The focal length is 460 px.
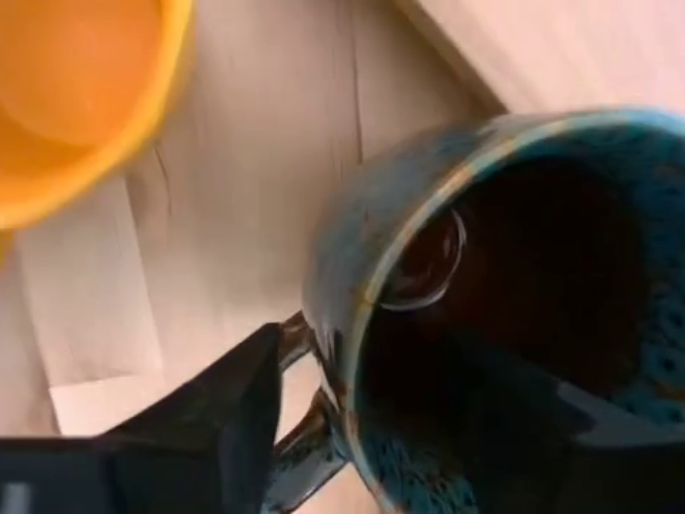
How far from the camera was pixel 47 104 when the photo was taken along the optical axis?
0.495ft

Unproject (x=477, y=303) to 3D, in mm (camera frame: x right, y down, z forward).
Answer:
(53, 18, 183)

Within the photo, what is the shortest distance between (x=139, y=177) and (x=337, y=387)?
0.410ft

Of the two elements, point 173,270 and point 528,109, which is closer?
point 528,109

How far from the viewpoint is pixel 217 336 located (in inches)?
7.49

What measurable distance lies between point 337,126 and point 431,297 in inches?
3.10

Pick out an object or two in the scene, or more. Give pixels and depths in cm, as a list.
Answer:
- dark mug [538, 299]: 16.6 cm

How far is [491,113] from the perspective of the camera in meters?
0.162

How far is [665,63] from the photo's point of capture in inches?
6.39

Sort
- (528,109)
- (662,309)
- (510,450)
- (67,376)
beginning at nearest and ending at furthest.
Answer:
1. (510,450)
2. (662,309)
3. (528,109)
4. (67,376)

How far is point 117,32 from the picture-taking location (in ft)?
0.492

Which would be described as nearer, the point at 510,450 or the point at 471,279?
the point at 510,450

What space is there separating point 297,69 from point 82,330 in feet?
0.430

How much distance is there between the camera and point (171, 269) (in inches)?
7.06

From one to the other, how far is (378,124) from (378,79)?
1.7 cm

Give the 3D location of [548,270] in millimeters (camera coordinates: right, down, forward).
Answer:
(72, 5, 163)

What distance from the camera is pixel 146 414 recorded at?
0.062 metres

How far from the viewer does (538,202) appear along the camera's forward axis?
15.5 centimetres
